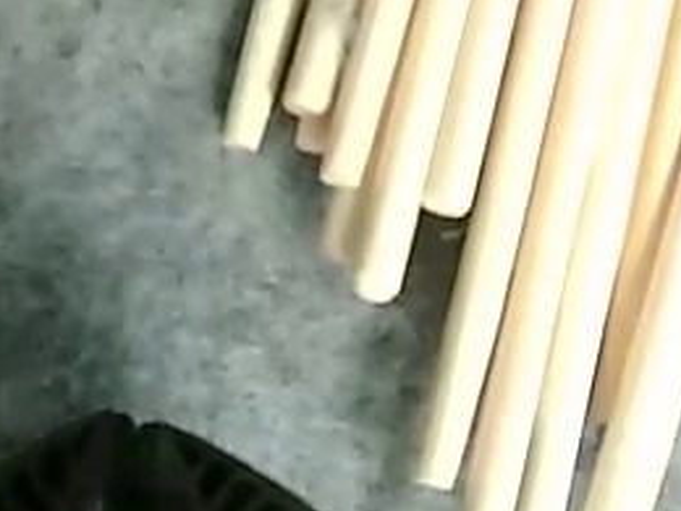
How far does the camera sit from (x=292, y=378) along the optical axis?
0.464 ft

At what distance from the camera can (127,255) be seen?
0.136 m

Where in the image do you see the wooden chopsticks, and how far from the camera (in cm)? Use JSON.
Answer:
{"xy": [580, 103], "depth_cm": 15.0}

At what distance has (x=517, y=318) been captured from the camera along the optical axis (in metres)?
0.144

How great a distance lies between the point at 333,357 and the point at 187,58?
4.0 cm

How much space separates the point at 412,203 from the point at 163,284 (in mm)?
31

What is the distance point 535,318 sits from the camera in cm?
14.4

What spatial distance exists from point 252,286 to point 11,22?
0.138 ft

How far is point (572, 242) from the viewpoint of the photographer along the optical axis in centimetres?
14.9

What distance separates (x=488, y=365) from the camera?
0.475ft

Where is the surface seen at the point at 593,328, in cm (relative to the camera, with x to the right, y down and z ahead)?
(3.0, 0.9, 14.7)

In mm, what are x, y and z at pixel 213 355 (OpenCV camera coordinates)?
(-15, 12, 139)

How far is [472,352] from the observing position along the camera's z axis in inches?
5.58

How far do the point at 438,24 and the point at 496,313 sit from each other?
0.116 feet

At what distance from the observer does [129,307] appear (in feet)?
0.446
